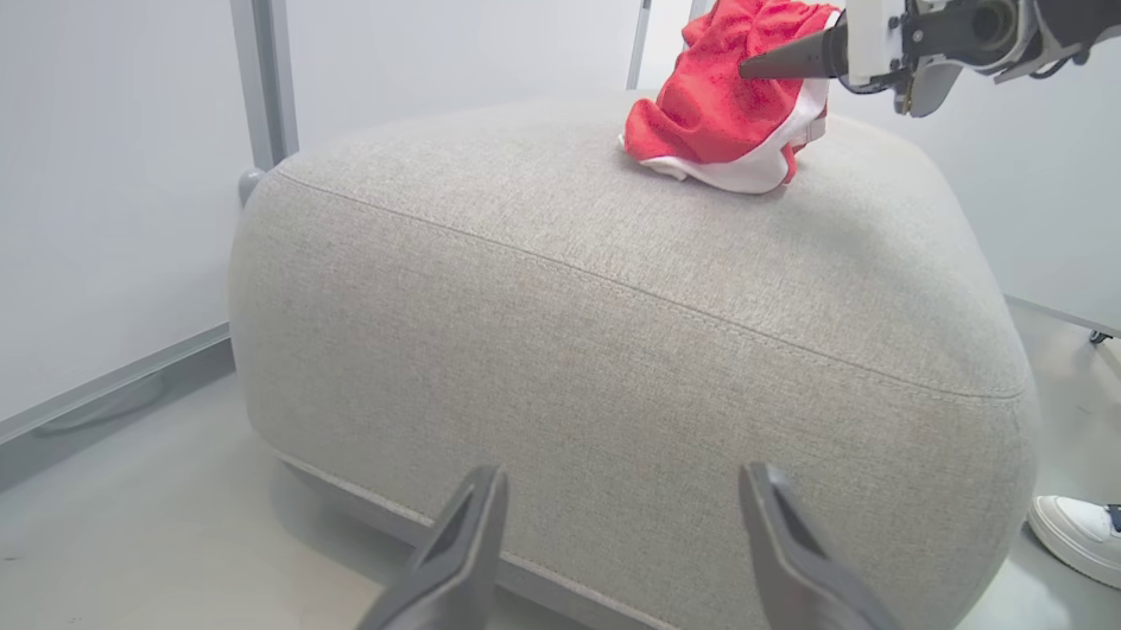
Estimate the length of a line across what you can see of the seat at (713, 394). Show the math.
Actual span ≈ 51.6 cm
Opposite edges: (230, 333), (1038, 436)
Apparent span = √((1038 − 230)² + (436 − 333)²) = 815 px
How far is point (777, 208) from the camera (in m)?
0.373
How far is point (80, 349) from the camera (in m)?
0.527
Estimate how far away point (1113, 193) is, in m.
1.076
